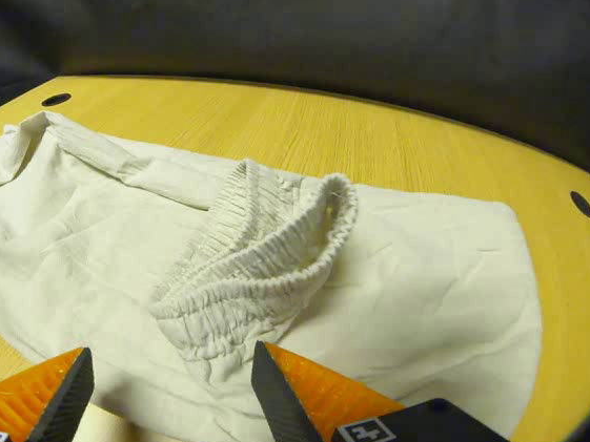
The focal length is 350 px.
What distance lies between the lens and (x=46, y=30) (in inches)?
15.95

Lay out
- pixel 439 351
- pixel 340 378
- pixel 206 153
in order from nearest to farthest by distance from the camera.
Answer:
pixel 340 378, pixel 439 351, pixel 206 153

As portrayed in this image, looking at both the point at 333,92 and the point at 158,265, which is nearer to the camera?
the point at 158,265

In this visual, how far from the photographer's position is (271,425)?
0.369 ft

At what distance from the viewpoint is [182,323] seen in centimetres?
14.8

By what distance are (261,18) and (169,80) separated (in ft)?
0.747

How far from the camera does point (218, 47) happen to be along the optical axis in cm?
43.7

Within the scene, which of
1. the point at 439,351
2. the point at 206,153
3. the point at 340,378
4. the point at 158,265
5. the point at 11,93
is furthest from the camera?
the point at 11,93

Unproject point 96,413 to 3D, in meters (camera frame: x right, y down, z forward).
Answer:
(-0.094, 0.122, 0.132)

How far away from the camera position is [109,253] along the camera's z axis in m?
0.213

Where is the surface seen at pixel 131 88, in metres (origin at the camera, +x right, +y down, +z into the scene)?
(-0.262, -0.263, 0.490)

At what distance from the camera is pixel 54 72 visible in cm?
49.5

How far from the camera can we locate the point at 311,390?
0.369ft

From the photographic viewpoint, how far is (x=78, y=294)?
18.1cm

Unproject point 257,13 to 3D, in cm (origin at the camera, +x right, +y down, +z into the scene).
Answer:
(-2.2, -31.4, 37.9)

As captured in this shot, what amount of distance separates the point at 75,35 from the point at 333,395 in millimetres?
667

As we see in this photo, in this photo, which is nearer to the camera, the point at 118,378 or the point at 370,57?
the point at 118,378

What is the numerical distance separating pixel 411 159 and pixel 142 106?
38.1 centimetres

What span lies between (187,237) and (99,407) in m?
0.144

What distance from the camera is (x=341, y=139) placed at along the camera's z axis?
39.9 centimetres

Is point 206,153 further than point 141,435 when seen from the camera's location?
Yes

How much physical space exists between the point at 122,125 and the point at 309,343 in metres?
0.388

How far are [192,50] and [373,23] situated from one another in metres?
0.278
